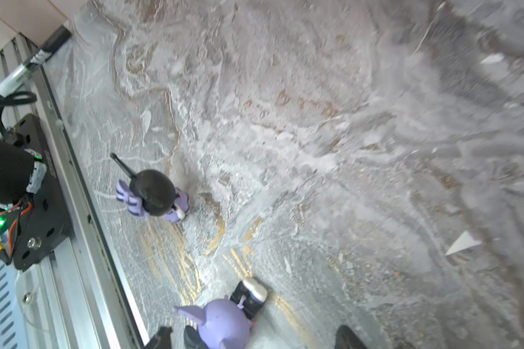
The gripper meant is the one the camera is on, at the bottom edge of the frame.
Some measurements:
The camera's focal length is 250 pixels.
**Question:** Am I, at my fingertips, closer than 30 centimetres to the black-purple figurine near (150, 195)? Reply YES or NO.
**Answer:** YES

